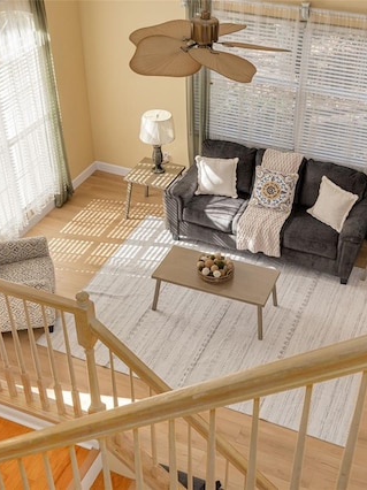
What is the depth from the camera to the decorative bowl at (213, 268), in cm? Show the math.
Edges: (196, 268), (234, 268)
Physical size across the line of sight ≈ 33.2 cm
Apparent size = 234 − 196 = 38 px
Focal length ≈ 670 px
Distance = focal length × physical size / apparent size = 670 × 33.2 / 38 = 585.4 cm
